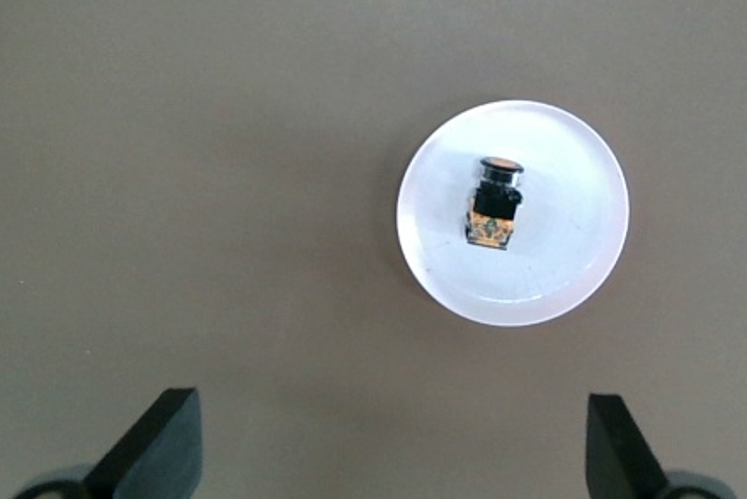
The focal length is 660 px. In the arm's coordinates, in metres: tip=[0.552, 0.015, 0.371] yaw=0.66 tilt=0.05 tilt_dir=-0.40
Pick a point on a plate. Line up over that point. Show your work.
Plate: pixel (565, 244)
Where the gripper would land: (414, 173)
Offset right in the image ≈ 0.124 m
Offset up in the image ≈ -0.064 m
Image right, in the arm's axes = (cos(yaw), sin(yaw)) = (cos(0.66), sin(0.66)) = (0.790, 0.613)
Image up, in the arm's axes = (-sin(yaw), cos(yaw)) = (-0.613, 0.790)
Move = offset right × image right + offset up × image up = 0.124 × (0.790, 0.613) + (-0.064) × (-0.613, 0.790) = (0.137, 0.025) m
New position = tip + move = (0.552, 0.015) + (0.137, 0.025) = (0.689, 0.040) m
Length of the move = √(0.137² + 0.025²) = 0.139 m
Lined up to begin with (within 0.02 m)? 0.139 ≥ 0.02, so no
